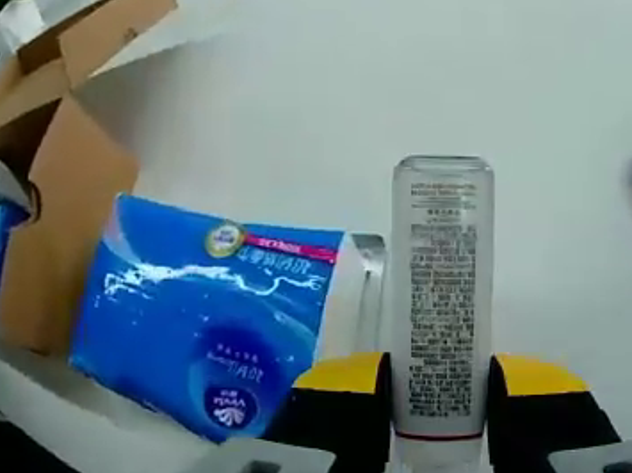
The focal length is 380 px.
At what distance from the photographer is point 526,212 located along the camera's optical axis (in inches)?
7.02

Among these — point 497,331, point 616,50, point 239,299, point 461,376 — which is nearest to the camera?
point 461,376

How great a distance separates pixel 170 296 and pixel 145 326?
1.8 cm

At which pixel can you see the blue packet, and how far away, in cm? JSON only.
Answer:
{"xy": [209, 310], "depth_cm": 13.9}

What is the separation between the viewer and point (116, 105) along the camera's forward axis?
329 mm

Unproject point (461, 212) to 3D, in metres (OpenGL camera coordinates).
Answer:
(0.039, 0.006, -0.095)

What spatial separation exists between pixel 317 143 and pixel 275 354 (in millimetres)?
147

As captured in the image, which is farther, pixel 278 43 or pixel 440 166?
pixel 278 43

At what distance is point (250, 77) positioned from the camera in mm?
279

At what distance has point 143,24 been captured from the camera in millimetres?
254

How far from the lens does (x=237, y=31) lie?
313mm

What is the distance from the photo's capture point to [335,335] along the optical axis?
146 mm

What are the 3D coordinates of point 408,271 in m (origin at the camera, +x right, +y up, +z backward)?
(0.025, -0.010, -0.100)

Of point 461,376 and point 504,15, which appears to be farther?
point 504,15

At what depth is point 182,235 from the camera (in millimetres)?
159

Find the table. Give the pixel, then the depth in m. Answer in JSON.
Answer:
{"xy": [453, 22], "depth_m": 0.245}

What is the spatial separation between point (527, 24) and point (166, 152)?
30.4 centimetres

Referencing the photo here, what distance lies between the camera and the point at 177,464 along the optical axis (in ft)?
0.620

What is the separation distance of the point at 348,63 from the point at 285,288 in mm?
190

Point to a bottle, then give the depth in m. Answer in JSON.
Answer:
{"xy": [444, 288], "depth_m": 0.096}
